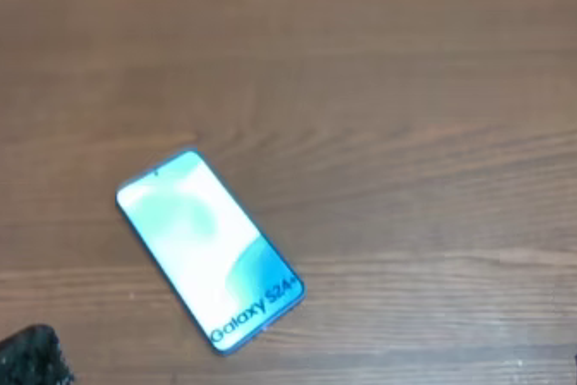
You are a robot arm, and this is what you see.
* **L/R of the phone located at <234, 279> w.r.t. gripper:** Left.
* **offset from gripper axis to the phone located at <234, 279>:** 7.2 centimeters left; 17.8 centimeters down.
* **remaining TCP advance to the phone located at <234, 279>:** 24.6 centimeters.
